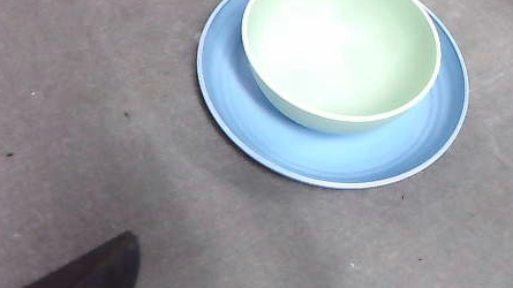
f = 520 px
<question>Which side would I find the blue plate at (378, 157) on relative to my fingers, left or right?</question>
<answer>Right.</answer>
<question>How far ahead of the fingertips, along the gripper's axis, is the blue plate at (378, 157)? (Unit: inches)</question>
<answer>Approx. 9 in.</answer>
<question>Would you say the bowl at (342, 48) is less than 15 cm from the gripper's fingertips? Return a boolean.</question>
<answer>False</answer>
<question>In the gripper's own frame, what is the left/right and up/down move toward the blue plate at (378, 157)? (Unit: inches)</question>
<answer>Right: 1 in and down: 3 in.</answer>
